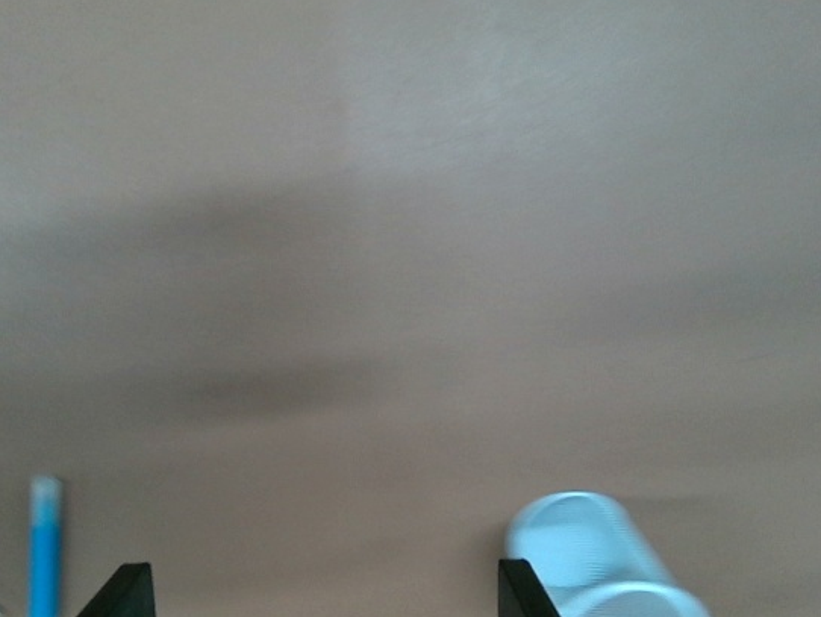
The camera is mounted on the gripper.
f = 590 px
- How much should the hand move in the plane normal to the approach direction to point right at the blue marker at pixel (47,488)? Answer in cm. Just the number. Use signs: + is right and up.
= [-21.0, -6.0]
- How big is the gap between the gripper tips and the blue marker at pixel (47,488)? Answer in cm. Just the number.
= 32.6
